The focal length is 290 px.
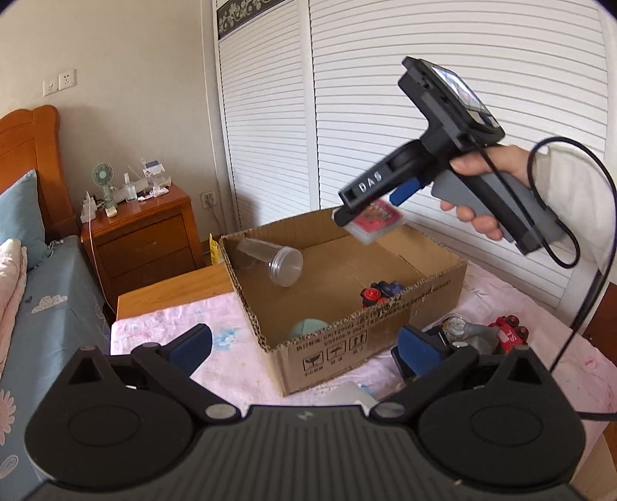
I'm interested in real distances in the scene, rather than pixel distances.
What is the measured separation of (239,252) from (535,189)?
0.381 metres

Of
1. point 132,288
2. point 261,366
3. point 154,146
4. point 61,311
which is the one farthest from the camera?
point 154,146

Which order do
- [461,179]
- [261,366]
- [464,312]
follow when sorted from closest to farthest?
[461,179], [261,366], [464,312]

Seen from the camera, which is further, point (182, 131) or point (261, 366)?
point (182, 131)

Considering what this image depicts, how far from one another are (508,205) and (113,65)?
152.5 centimetres

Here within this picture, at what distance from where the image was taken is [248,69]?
0.979 m

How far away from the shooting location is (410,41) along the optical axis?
44.6cm

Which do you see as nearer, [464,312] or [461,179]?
[461,179]

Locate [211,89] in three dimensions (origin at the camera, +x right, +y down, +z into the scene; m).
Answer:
(-0.480, -0.873, 1.232)

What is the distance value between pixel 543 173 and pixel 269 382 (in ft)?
1.045

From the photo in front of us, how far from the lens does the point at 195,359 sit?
4.58 inches

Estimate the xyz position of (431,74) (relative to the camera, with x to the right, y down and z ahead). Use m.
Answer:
(0.095, -0.138, 0.167)

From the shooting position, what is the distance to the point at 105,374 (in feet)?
0.212

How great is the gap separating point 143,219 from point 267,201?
1.784 feet

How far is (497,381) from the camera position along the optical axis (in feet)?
0.203

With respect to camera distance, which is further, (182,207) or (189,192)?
(189,192)

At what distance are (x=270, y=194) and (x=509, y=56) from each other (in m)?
1.032

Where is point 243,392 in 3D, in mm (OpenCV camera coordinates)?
(-62, 137, 268)

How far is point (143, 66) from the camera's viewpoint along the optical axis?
977 millimetres

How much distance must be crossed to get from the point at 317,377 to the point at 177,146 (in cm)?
139.2

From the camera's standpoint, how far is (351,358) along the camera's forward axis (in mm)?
273

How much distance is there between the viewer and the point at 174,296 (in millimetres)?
414

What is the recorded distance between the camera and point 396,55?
49.0cm
